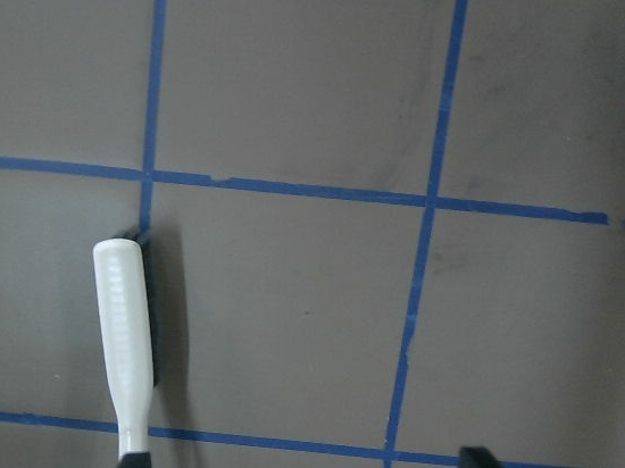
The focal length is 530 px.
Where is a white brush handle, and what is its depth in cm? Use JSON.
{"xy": [118, 256], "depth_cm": 40.9}
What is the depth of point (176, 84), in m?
0.437
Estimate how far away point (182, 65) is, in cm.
43.4
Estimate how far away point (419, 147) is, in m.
0.443
